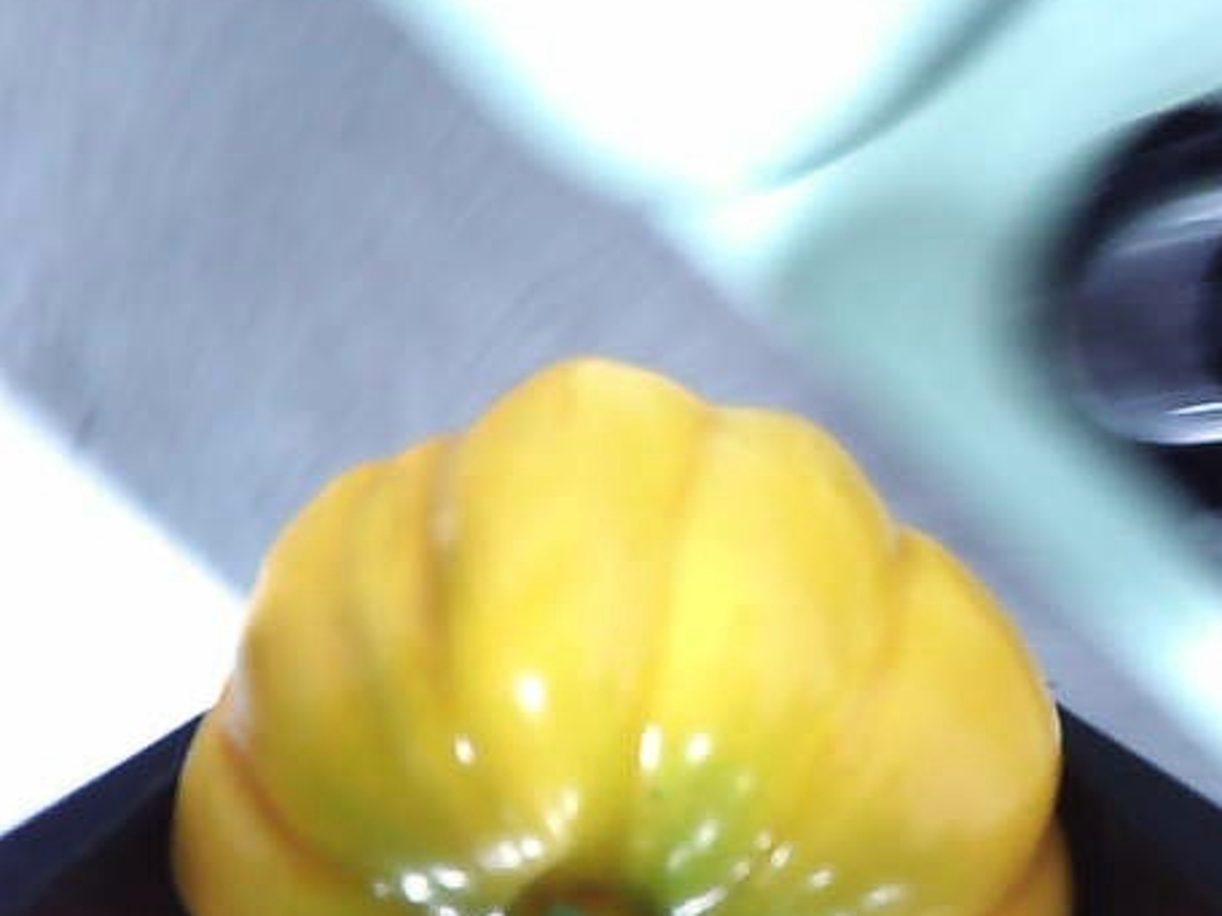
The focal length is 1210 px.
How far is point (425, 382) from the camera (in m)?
0.26
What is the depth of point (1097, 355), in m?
0.18
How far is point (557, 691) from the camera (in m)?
0.08
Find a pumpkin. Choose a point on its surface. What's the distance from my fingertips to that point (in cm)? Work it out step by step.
Where the fingertips would meet: at (629, 741), depth ≈ 12.3 cm
Pumpkin: at (621, 737), depth ≈ 8.3 cm
Forward = object depth - fingertip depth = 8.3 - 12.3 = -4.0 cm
Right of the fingertips ≈ -0.1 cm
Down from the fingertips ≈ -1.0 cm
Total distance = √(forward² + right² + down²) = √((-4.0)² + (-0.1)² + (-1.0)²) = 4.1 cm
